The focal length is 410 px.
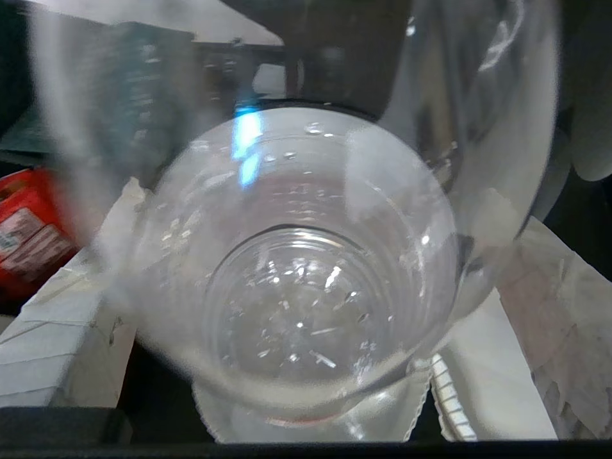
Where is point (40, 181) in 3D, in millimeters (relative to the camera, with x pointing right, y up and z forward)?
(-102, 18, 152)

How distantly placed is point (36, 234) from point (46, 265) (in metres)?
0.015

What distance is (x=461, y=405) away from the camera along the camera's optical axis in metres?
0.162

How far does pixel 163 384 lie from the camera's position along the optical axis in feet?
0.557

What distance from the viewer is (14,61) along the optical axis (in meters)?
0.174

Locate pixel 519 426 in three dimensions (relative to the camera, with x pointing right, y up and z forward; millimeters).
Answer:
(81, -75, 160)

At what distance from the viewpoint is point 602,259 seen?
20.0 centimetres

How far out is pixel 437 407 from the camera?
0.163 meters

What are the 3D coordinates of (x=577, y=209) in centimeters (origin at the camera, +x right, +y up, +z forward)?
(13.4, 1.0, 21.1)

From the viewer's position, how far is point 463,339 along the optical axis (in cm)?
17.5

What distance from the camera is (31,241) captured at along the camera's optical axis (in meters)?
0.156

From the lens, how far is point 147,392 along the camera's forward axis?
0.552ft

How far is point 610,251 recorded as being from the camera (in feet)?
0.663

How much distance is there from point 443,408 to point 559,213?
11.7cm
